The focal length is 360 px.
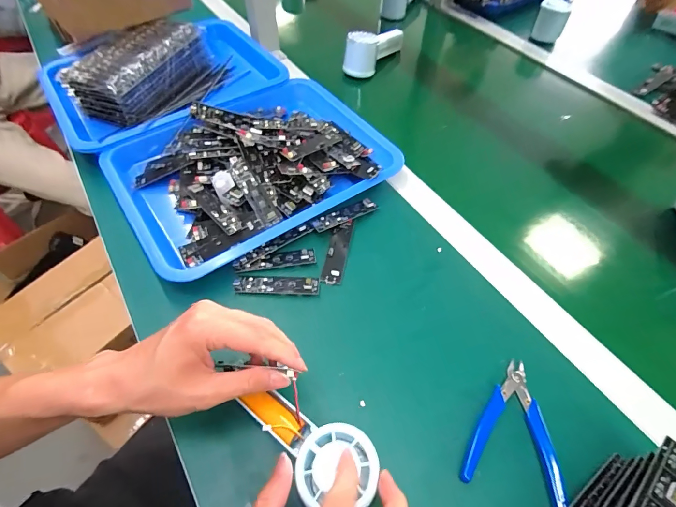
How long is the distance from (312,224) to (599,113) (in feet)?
2.934

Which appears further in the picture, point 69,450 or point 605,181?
point 605,181

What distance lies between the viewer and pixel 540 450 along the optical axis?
12.13 inches

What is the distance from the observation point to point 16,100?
1.012 metres

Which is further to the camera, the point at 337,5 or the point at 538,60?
the point at 337,5

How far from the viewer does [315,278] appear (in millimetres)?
404

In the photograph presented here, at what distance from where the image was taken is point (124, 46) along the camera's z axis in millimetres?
546

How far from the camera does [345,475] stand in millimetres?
223

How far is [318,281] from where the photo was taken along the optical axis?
0.398 m

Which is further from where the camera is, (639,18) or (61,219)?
(61,219)

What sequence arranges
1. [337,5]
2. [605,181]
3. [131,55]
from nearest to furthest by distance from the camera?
[131,55], [605,181], [337,5]

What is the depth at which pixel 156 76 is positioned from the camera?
53.7cm

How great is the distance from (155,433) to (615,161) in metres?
1.221

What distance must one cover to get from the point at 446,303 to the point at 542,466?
0.162m

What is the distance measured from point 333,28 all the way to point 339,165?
115.5 centimetres

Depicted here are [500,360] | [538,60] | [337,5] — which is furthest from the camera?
[337,5]

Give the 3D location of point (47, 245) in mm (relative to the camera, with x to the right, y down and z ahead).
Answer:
(-839, -23, 1050)

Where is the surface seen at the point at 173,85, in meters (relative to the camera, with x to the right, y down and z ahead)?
(-0.256, -0.261, 0.566)

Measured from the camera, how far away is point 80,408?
24.9cm

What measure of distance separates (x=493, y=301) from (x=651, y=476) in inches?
7.12

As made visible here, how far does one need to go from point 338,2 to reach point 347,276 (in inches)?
50.17

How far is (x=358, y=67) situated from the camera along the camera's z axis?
2.091 ft

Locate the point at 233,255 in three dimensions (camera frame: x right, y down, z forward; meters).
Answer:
(-0.113, 0.002, 0.392)
